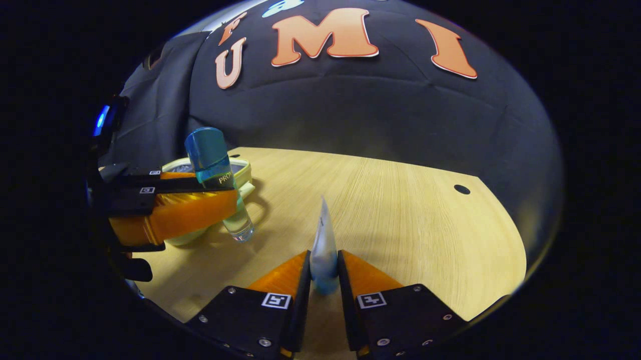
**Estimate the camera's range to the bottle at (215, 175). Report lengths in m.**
~0.159m.

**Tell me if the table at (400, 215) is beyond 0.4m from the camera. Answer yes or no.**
No.

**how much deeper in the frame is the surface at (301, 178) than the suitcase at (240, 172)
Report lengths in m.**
~0.111m.

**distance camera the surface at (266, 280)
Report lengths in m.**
~0.097m.

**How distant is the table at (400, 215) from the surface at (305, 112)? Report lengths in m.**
~0.478m.

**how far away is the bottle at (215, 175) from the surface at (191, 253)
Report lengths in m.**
~0.176m.

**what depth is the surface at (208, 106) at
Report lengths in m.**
~0.557m.

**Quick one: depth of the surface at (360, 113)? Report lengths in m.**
~0.448m.

